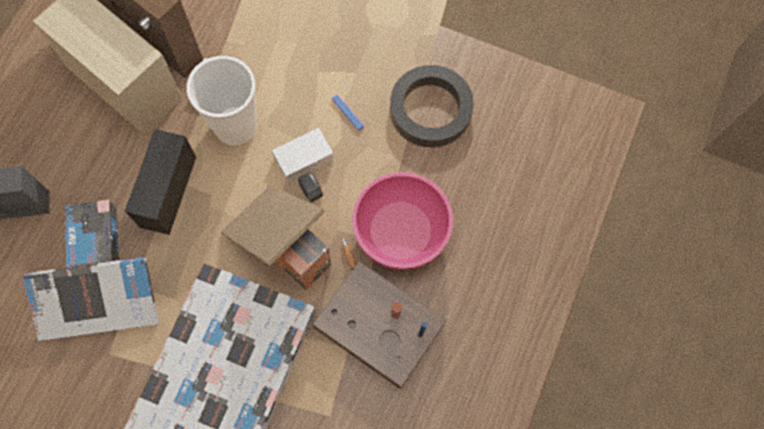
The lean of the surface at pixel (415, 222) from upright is 90°.
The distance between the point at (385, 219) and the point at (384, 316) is 13.5 cm.
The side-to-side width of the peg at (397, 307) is 1.2 cm.
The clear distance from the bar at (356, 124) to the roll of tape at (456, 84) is 3.8 cm.
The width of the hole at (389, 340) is 2.6 cm.
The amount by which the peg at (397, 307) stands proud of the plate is 3.9 cm.
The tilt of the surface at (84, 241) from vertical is 90°.
